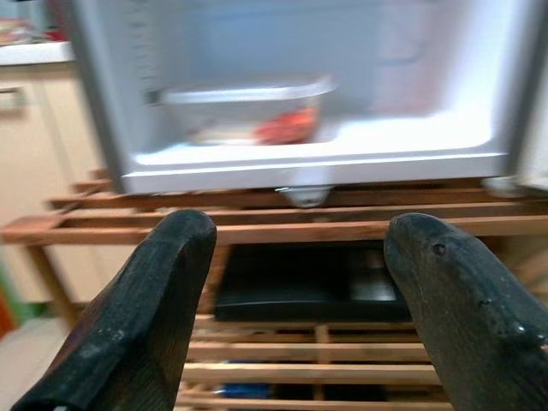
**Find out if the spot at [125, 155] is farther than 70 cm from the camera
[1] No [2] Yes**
[1]

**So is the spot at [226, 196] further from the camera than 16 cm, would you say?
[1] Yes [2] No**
[1]

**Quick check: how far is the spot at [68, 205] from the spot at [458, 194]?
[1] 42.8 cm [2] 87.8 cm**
[1]

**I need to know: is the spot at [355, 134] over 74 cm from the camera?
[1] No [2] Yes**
[1]

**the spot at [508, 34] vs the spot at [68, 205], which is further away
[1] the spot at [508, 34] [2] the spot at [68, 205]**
[2]

